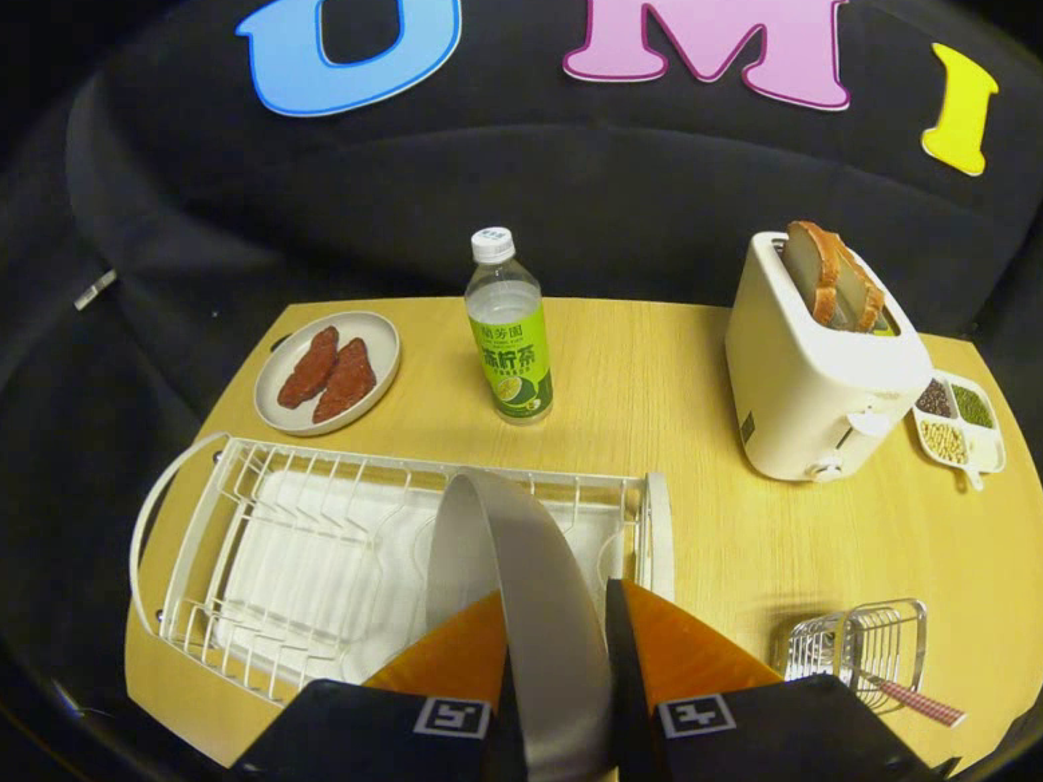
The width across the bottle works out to 5.6 centimeters.
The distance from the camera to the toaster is 26.4 centimeters.
